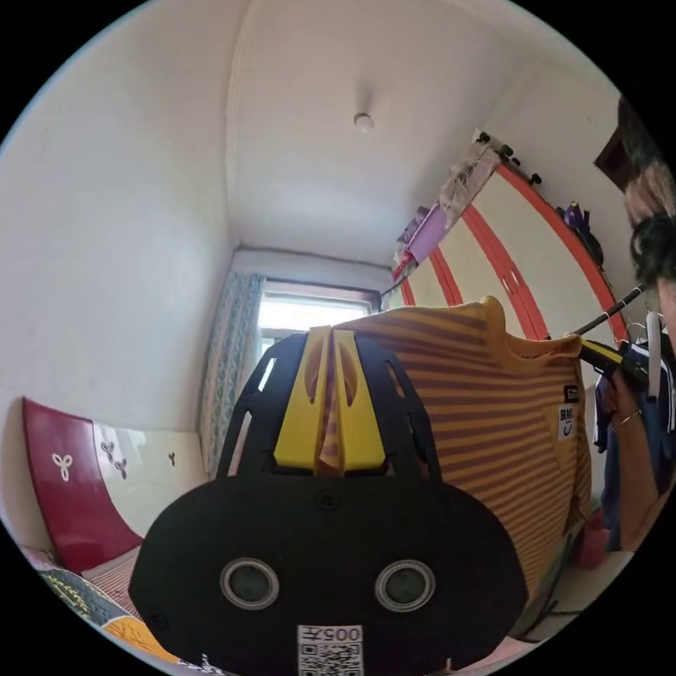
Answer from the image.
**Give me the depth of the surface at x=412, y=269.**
Somewhere near 259.8 centimeters.

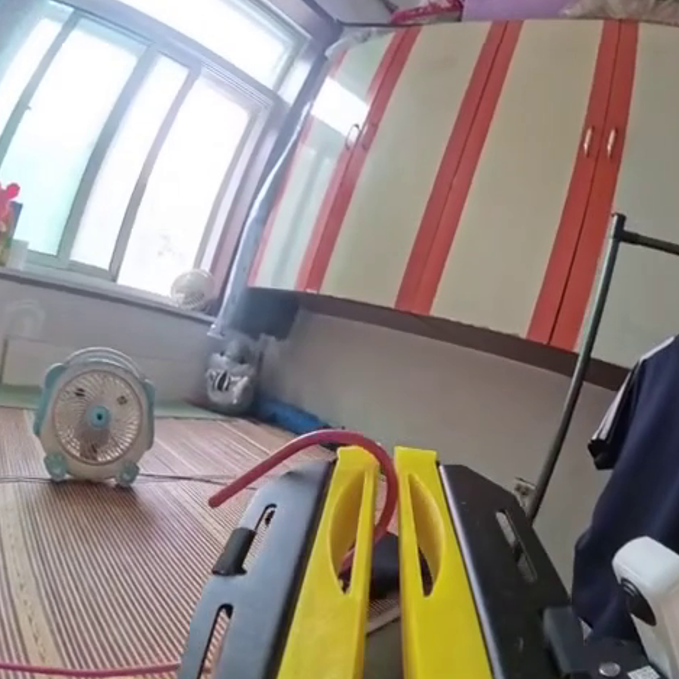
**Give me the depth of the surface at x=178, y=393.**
Somewhere near 252.0 centimeters.

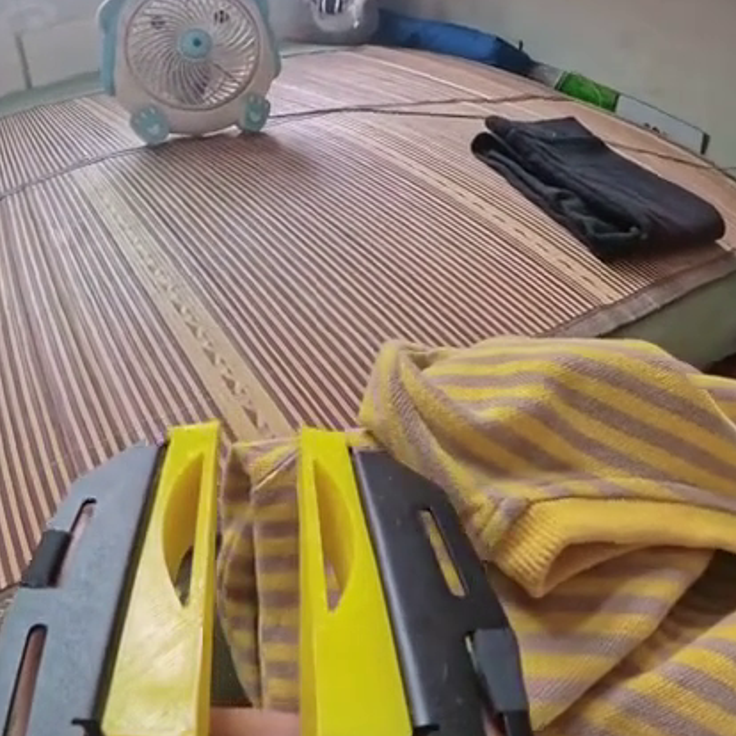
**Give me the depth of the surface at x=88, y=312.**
Somewhere near 51.2 centimeters.

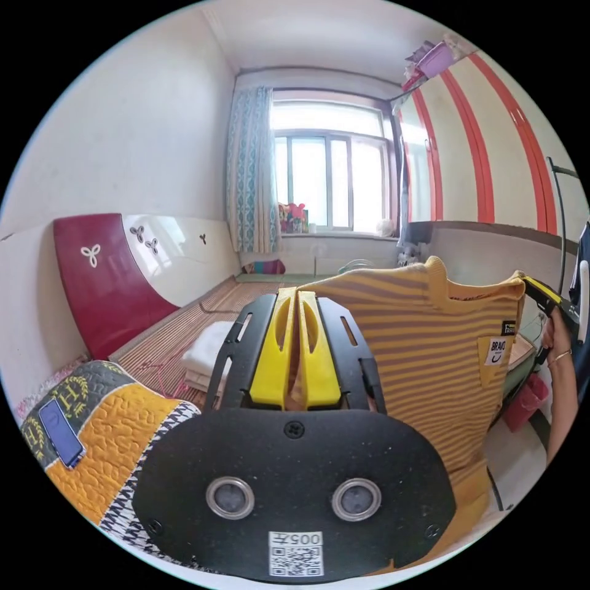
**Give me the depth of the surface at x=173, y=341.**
Somewhere near 83.9 centimeters.

